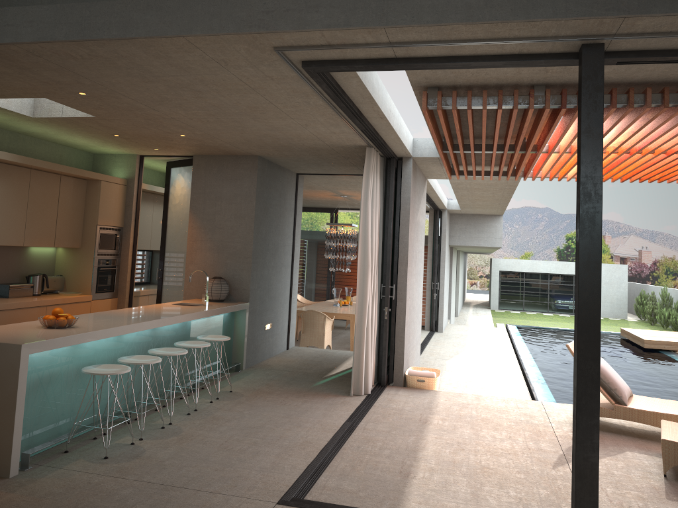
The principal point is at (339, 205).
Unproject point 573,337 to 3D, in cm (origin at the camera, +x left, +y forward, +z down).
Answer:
(-639, 1597, 361)

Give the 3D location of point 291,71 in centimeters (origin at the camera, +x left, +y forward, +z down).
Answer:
(35, 427, -98)

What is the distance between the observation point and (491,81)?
14.1 feet

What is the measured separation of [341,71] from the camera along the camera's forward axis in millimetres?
4090

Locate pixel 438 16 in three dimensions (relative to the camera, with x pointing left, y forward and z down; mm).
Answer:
(-558, 3278, -1055)

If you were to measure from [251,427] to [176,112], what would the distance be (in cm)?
310

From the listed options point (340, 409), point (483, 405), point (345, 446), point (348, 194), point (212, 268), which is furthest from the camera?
point (348, 194)

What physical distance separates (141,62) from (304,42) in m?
1.36

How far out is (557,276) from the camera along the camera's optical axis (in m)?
31.1

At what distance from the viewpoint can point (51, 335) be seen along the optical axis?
4.50m

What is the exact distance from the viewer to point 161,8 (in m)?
3.70

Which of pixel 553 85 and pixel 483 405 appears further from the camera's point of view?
pixel 483 405

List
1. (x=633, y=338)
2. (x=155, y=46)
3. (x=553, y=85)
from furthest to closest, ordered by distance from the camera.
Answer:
(x=633, y=338) > (x=553, y=85) > (x=155, y=46)

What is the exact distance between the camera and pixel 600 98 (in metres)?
3.41

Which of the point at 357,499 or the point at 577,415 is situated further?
the point at 357,499

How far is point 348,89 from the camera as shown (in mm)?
4686

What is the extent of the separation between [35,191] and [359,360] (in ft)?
14.6

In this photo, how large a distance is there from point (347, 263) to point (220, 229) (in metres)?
5.27

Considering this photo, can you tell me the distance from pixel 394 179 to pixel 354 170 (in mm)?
1771

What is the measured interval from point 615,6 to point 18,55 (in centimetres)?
394

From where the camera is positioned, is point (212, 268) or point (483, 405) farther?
point (212, 268)

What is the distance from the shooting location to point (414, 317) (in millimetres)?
8599

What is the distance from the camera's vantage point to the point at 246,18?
11.7ft
